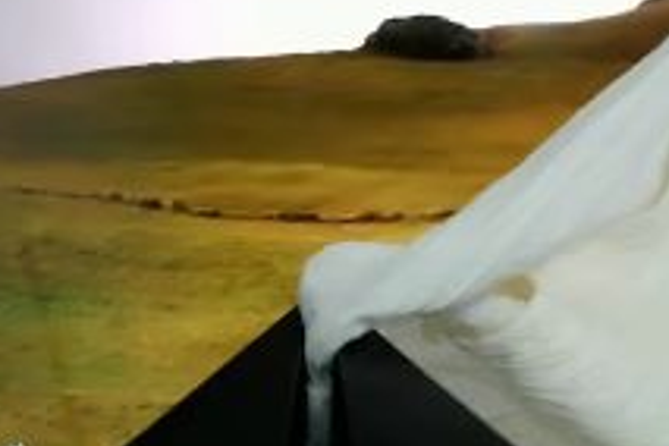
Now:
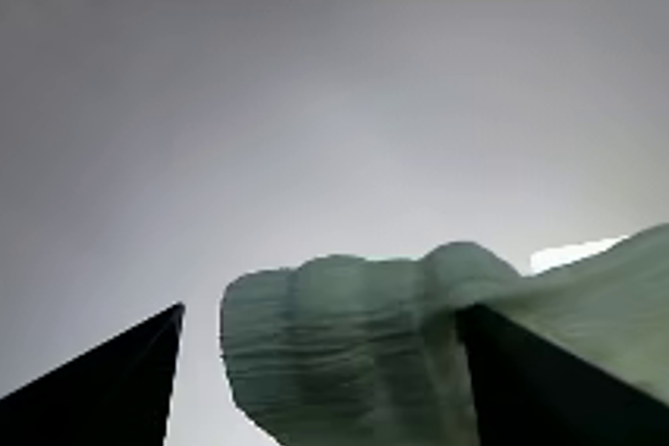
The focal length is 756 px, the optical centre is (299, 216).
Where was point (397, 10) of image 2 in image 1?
out of view
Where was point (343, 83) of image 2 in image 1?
out of view
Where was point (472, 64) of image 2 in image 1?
out of view
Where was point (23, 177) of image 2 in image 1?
out of view
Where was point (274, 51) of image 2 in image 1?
out of view
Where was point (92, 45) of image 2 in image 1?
out of view
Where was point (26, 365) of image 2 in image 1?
out of view
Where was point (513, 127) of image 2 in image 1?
out of view
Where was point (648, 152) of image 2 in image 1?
out of view
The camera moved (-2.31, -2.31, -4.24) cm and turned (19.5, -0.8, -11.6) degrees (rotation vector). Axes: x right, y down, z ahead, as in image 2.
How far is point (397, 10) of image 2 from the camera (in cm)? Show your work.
In image 1: out of view, so can't triangulate
Depth by eye ≈ 41.4 cm
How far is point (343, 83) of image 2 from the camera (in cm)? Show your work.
In image 1: out of view, so can't triangulate
Depth by eye ≈ 40.4 cm
